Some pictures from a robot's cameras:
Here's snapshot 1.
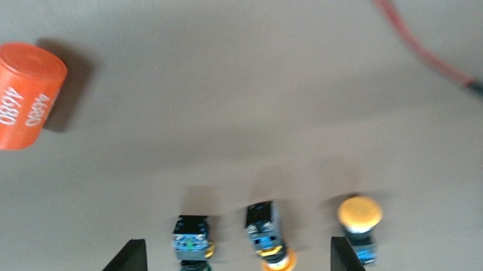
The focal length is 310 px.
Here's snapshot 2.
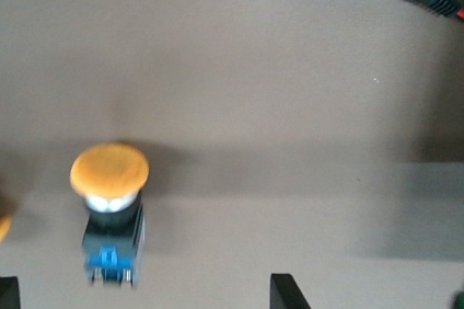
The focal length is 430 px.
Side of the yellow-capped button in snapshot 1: right.
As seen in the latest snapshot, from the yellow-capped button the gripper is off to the right.
